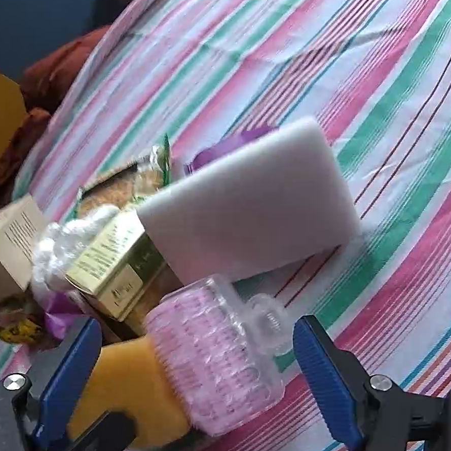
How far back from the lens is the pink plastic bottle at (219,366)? Approx. 12.4 cm.
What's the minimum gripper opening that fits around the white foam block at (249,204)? Approx. 5.9 cm.
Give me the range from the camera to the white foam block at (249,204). Approx. 13.5 cm.
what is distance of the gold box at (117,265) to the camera Approx. 16.2 cm.
